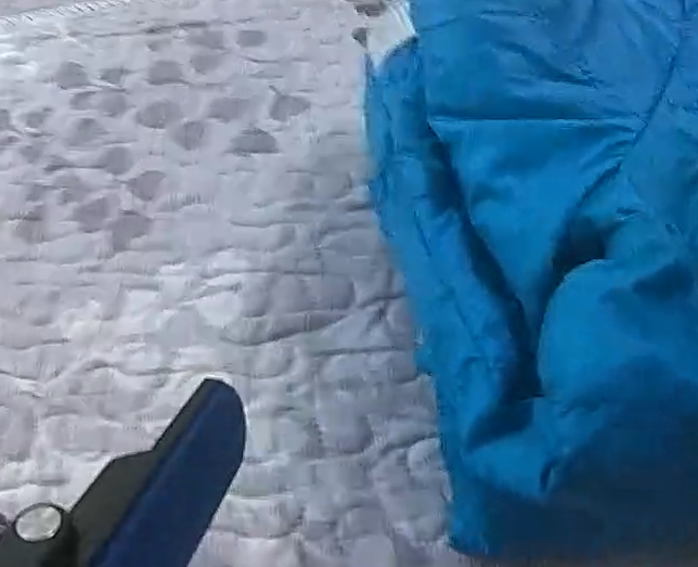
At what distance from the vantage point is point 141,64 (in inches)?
16.78

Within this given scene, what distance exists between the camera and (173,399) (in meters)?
0.269

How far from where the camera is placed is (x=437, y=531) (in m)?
0.227

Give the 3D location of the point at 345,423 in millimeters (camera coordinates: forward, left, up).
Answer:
(256, 3, -53)

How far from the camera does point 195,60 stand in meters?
0.425

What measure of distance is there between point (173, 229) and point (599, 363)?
254 mm

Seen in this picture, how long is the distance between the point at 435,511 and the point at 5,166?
0.315m

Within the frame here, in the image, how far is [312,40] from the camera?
0.429 m

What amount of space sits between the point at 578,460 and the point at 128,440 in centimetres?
19.4

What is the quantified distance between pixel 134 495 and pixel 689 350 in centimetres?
10.4

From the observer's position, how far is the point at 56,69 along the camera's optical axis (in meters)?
0.431

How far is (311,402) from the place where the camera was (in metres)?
0.263

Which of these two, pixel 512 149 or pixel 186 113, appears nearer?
pixel 512 149

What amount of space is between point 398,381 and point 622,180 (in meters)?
0.132

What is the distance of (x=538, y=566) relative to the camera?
0.215 metres

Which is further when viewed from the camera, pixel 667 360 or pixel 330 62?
pixel 330 62

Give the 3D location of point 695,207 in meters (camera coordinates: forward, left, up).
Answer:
(0.168, -0.095, 0.020)

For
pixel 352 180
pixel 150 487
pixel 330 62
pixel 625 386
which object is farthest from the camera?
pixel 330 62

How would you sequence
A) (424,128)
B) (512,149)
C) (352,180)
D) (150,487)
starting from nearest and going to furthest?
1. (150,487)
2. (512,149)
3. (424,128)
4. (352,180)

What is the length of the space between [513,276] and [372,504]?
0.373 ft

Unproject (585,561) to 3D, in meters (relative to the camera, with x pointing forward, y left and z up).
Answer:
(0.214, -0.078, -0.100)

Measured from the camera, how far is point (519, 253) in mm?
162

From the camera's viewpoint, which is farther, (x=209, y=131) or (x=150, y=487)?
(x=209, y=131)
